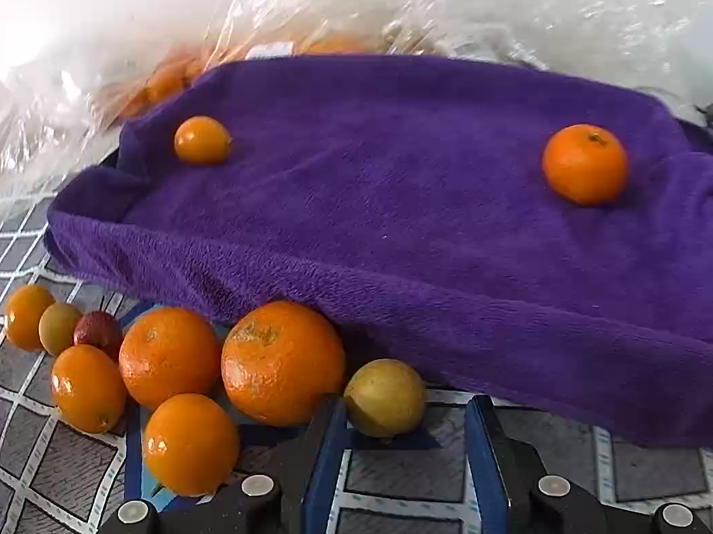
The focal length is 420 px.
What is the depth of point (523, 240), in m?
0.174
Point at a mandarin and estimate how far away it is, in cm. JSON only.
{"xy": [585, 164], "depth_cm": 17.1}
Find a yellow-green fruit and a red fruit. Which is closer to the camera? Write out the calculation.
Yellow-green fruit: at (385, 396), depth ~ 11.8 cm
Red fruit: at (98, 330), depth ~ 13.9 cm
Compare the depths: 11.8 < 13.9
Closer: yellow-green fruit
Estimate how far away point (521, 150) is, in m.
0.220
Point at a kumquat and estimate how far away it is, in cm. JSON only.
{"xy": [201, 140], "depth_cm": 21.6}
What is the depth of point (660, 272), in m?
0.157
